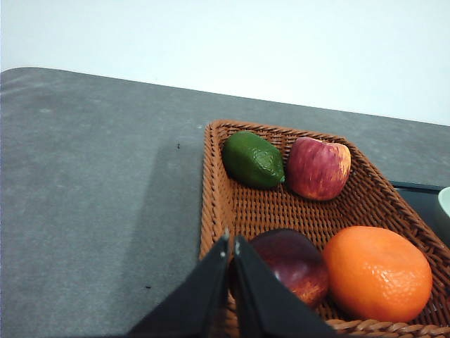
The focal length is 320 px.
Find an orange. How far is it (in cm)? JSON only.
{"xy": [377, 274], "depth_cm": 21.5}
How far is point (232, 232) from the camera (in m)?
0.300
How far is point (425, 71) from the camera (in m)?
0.728
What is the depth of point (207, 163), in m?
0.312
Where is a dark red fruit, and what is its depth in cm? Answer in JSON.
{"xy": [292, 262], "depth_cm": 20.8}
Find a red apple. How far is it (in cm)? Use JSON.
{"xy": [318, 167], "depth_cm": 34.3}
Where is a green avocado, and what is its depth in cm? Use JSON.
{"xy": [253, 160], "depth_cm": 35.7}
